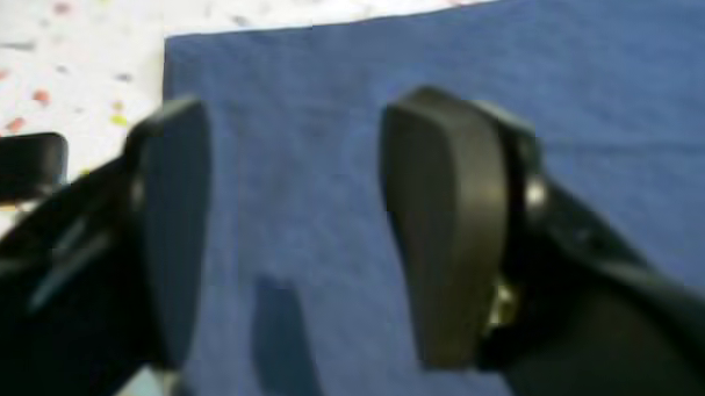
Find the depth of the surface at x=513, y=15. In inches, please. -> 13.0
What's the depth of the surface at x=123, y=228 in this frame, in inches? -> 3.3
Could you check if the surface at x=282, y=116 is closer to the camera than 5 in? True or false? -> False.
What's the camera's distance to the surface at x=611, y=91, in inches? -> 12.0
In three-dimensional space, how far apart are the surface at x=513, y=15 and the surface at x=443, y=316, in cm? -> 27.3
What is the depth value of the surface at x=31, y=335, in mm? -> 70
